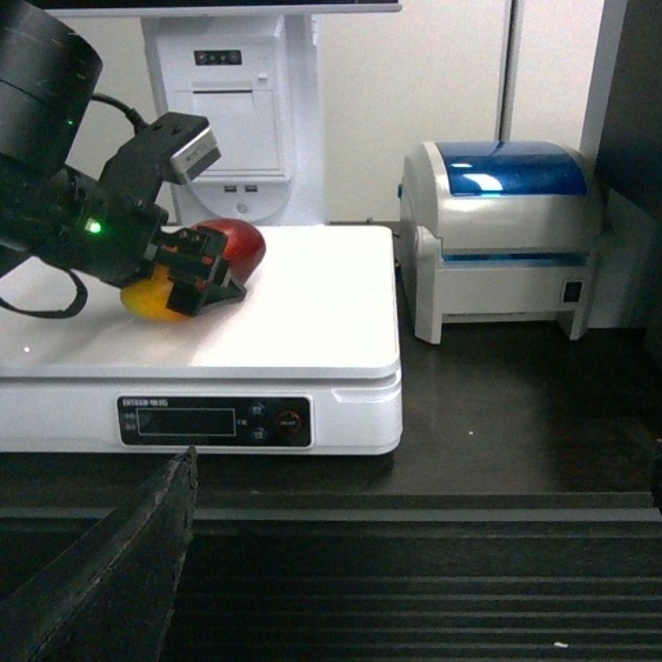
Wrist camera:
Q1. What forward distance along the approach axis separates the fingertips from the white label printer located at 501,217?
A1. 411 mm

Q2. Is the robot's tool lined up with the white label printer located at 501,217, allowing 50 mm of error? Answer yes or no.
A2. No

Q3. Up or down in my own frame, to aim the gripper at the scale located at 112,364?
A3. Down

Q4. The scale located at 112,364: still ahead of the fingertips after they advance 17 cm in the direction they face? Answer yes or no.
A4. Yes

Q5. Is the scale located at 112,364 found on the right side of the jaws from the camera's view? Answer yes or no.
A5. No

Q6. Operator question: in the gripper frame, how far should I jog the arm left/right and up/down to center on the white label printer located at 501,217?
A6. Right 102 mm, down 82 mm

